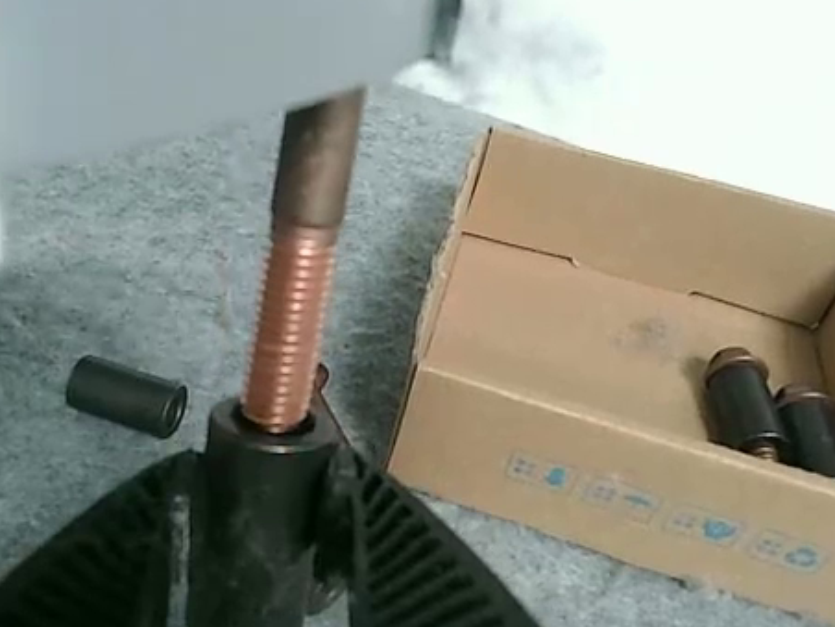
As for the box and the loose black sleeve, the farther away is the loose black sleeve.
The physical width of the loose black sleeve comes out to 17 mm.
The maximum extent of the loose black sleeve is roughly 36 mm.
